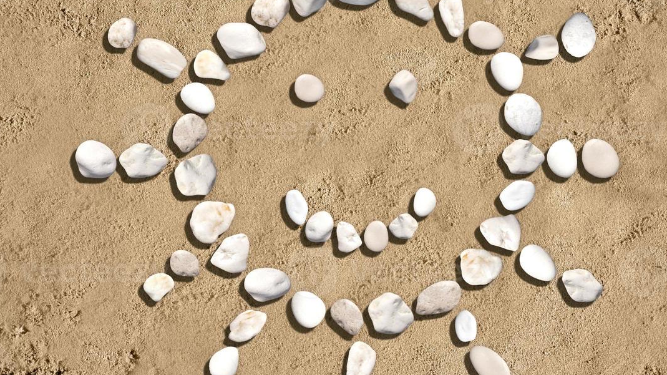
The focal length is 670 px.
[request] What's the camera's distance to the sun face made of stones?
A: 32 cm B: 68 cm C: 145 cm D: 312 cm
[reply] B
